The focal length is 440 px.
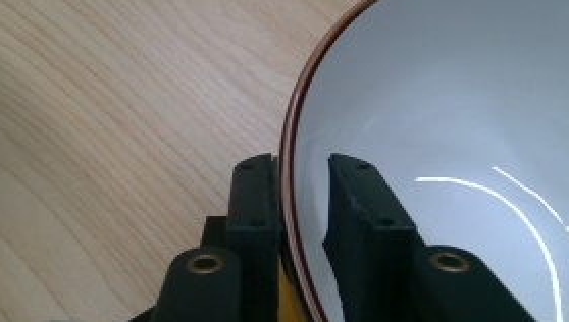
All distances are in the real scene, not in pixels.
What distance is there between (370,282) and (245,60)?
0.118 m

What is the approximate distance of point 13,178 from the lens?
0.142m

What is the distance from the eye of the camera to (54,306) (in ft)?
0.415

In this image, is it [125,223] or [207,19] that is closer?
[125,223]

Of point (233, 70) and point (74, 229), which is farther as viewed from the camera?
point (233, 70)

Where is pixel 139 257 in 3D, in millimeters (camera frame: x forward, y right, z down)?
(135, -45, 30)

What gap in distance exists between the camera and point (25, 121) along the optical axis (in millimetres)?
151

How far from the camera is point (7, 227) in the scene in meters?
0.135

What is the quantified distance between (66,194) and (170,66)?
6.0 cm

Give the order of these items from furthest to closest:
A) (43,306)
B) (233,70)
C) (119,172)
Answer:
(233,70)
(119,172)
(43,306)

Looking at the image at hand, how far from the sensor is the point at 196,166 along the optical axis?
0.150m

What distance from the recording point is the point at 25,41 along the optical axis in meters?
0.165

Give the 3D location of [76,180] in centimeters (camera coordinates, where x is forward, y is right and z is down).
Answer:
(14.4, -6.9, 0.6)

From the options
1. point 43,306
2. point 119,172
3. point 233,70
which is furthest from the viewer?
point 233,70

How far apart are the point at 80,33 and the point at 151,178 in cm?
7.0

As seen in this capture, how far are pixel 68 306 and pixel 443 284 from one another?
0.110 meters

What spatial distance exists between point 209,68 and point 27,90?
66mm

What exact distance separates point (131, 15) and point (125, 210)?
83 millimetres

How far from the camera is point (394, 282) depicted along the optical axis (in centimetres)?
7.1

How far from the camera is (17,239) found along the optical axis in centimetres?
13.4

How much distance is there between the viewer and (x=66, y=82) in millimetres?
159

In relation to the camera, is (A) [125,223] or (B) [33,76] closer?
(A) [125,223]

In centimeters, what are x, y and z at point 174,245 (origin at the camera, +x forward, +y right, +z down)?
(13.8, -3.5, 2.6)
